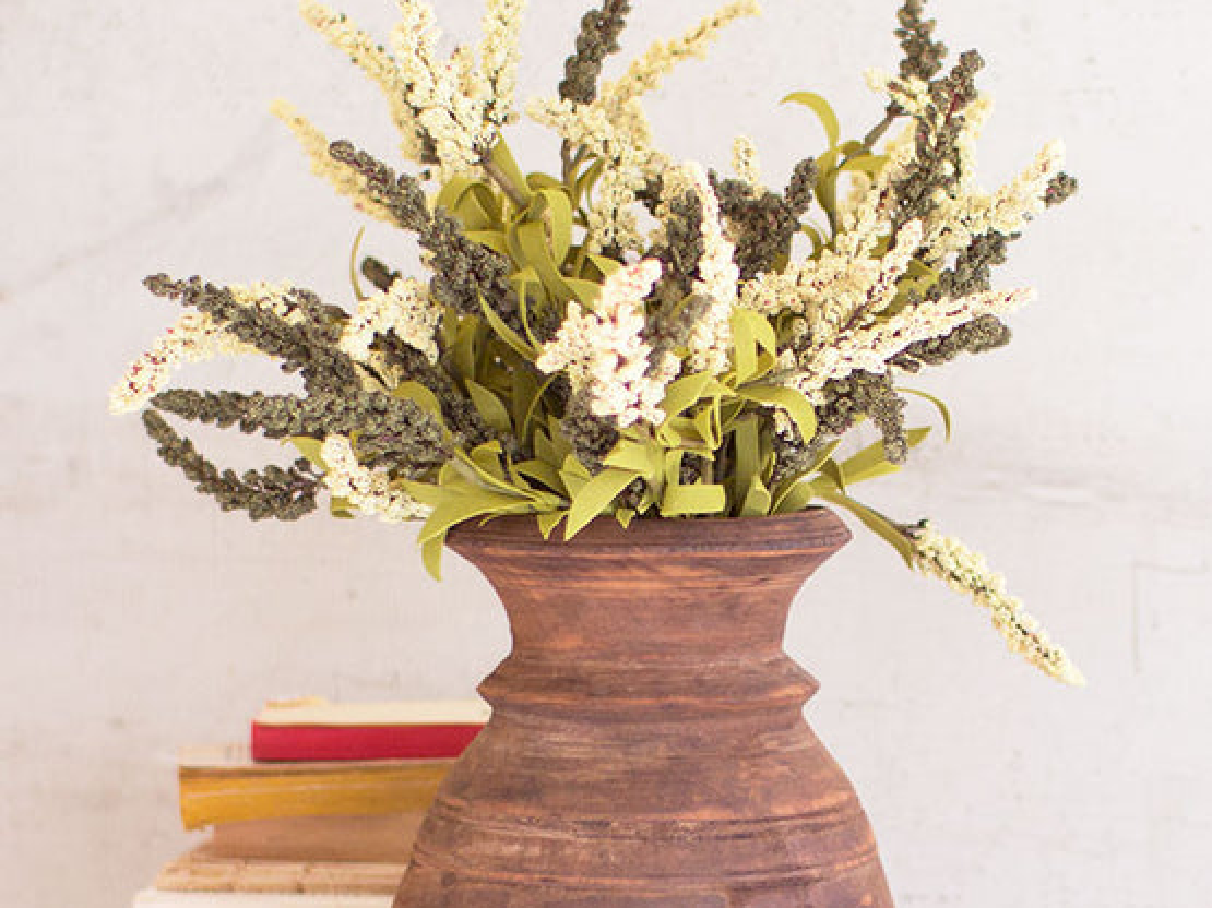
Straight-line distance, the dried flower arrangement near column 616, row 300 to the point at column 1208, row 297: 0.46 m.
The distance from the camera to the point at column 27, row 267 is 1.71 m.
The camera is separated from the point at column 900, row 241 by 1.28 m.
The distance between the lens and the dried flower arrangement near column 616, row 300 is 1.21 m.
